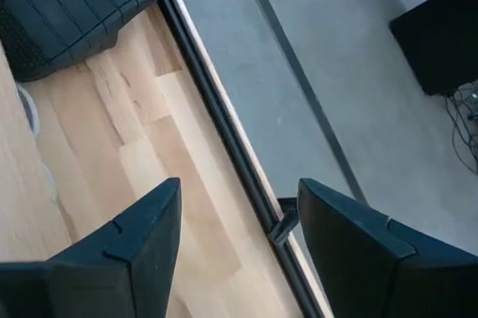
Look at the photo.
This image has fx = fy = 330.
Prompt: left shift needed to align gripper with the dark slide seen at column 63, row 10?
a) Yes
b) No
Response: a

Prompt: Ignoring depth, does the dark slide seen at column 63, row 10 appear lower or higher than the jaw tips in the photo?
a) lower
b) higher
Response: b

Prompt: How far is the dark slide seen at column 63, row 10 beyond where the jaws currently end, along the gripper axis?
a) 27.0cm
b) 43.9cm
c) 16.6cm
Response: a

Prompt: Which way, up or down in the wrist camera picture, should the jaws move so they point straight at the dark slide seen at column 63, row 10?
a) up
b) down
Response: a

